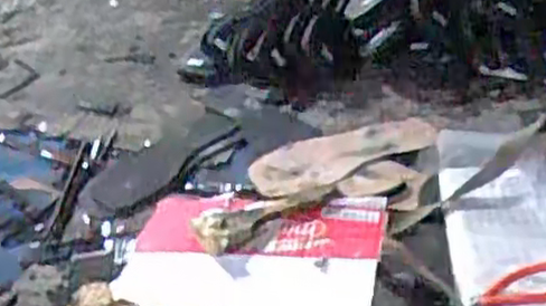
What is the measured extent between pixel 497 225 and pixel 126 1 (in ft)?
2.423

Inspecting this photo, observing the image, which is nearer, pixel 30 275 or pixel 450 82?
pixel 30 275

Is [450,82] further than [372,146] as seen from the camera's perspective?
Yes

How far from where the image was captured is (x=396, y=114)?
1161 millimetres

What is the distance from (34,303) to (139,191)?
0.638 feet

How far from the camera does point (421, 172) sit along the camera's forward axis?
980 millimetres

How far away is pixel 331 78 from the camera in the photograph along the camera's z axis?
44.23 inches

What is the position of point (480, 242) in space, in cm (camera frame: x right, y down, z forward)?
(20.5, 8.9, 82.1)

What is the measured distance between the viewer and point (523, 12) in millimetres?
1266

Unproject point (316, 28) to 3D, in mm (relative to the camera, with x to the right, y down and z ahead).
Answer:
(57, -164, 1073)

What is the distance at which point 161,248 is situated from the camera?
73.6cm

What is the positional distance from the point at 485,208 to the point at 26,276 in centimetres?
48.8

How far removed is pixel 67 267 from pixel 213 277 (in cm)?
23.5

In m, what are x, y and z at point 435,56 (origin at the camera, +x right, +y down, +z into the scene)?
(0.230, -0.137, 1.164)

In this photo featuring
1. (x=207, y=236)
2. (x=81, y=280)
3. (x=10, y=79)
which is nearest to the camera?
(x=207, y=236)

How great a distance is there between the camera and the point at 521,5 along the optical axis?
4.096 ft

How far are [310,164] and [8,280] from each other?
369 mm

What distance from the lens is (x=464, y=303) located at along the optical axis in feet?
2.400

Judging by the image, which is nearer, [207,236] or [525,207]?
[207,236]

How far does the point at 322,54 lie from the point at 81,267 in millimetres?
443

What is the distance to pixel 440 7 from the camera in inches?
45.43

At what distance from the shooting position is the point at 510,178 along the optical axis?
901 millimetres

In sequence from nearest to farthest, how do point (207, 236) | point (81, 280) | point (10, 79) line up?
point (207, 236)
point (81, 280)
point (10, 79)
